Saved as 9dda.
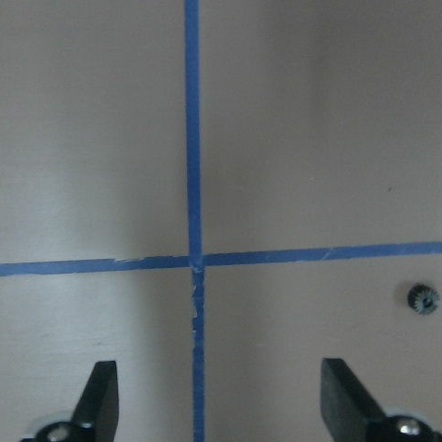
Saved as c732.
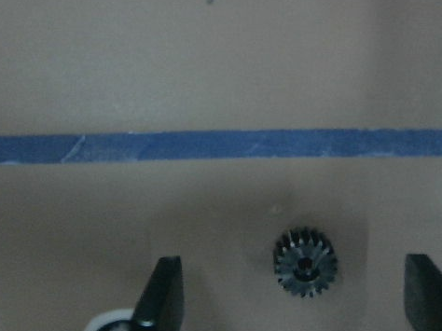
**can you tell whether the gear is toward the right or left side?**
right

